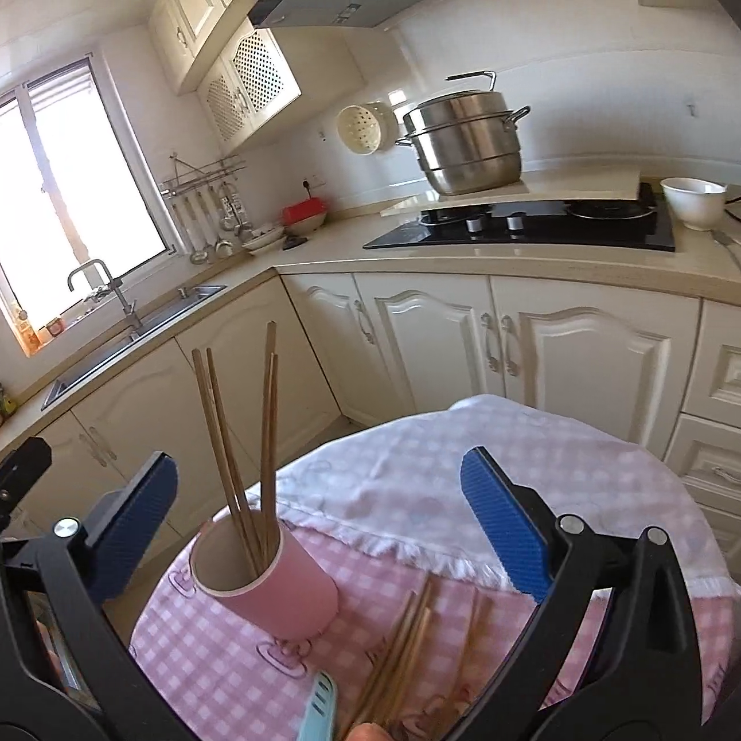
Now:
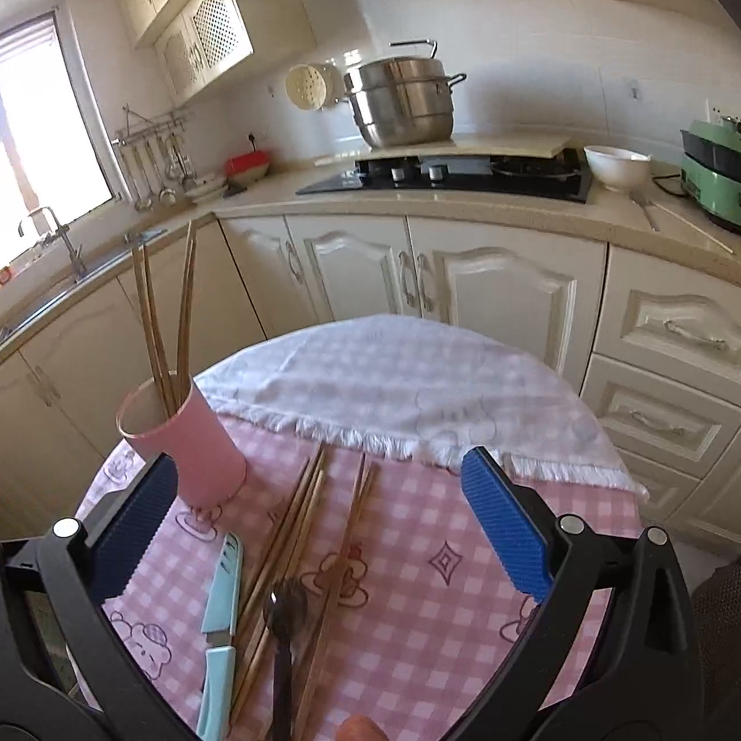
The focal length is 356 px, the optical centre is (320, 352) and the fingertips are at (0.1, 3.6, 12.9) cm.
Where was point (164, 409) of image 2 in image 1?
[249, 560]
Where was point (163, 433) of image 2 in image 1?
[252, 593]
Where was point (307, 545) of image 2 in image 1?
[410, 688]
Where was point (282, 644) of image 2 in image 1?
out of view
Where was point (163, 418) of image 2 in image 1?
[250, 575]
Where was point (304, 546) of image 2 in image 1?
[407, 689]
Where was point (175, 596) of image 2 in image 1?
[258, 729]
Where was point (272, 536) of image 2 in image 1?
[372, 679]
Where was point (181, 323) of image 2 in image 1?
[264, 444]
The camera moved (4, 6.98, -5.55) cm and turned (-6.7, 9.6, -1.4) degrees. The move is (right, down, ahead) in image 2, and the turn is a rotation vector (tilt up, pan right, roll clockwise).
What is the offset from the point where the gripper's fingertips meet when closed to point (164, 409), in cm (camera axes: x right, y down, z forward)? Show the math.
Match in image 1: (249, 560)
Lens distortion: too large to triangulate
Depth ~ 30.4 cm
Right of the camera ~ -14.5 cm
Down from the camera ~ 5.2 cm
From the fingertips = (right, down, depth) - fingertips = (-14.5, 5.2, 30.4) - (0.1, 3.6, 12.9) = (-14.6, 1.6, 17.5) cm
Between the fingers? no
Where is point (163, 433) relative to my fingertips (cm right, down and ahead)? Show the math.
Match in image 1: (252, 593)
Lens distortion: too large to triangulate
Depth ~ 24.9 cm
Right of the camera ~ -12.0 cm
Down from the camera ~ 6.2 cm
From the fingertips = (right, down, depth) - fingertips = (-12.0, 6.2, 24.9) - (0.1, 3.6, 12.9) = (-12.1, 2.6, 12.0) cm
Between the fingers? no
